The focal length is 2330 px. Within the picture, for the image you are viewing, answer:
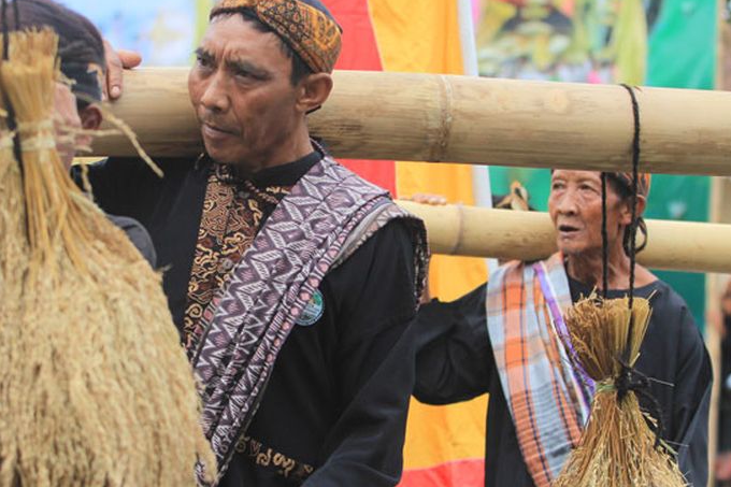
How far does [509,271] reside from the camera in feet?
25.1

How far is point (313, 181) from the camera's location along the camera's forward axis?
16.1ft

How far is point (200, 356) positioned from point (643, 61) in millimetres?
9720

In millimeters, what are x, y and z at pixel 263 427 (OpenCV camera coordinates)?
(-206, 373, 4736)

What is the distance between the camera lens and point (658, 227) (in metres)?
7.71

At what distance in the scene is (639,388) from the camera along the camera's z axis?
18.0ft

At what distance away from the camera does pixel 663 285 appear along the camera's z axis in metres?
7.40

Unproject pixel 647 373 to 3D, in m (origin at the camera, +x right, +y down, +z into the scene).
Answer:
(0.86, 0.39, 7.08)

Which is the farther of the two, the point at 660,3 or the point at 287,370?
the point at 660,3

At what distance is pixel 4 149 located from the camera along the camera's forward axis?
349 cm

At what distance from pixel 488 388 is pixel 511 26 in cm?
700

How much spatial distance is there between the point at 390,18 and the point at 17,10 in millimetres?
5641

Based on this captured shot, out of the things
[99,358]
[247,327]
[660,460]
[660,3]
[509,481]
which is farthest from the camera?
[660,3]

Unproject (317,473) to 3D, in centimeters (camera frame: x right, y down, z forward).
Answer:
(-9, 46, 462)

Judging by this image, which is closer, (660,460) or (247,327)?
(247,327)

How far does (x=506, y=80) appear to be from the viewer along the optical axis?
18.3 ft

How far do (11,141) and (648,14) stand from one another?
10.8m

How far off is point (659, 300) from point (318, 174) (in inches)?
100

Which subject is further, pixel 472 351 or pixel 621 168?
pixel 472 351

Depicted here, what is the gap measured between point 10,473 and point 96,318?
27 centimetres

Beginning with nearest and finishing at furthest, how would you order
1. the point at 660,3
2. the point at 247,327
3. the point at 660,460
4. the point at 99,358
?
the point at 99,358
the point at 247,327
the point at 660,460
the point at 660,3

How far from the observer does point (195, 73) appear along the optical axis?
4.89 metres

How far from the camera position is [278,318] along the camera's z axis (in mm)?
4597
